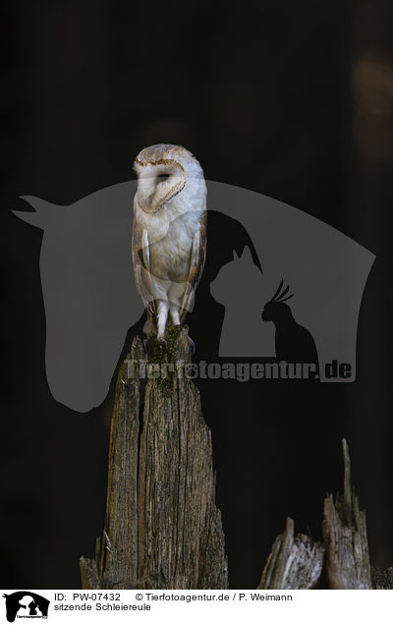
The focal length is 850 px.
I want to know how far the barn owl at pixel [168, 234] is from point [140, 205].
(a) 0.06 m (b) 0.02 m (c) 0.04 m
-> (a)
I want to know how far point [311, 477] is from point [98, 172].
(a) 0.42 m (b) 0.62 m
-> (b)
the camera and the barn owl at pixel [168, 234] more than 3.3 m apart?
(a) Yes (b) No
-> (b)
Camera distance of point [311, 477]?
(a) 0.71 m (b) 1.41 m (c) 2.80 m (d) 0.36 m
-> (b)
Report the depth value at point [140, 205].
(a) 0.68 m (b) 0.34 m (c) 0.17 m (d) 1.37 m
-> (d)
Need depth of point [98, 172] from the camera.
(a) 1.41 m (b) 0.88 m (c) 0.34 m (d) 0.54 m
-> (a)
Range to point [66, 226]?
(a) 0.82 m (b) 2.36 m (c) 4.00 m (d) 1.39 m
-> (d)
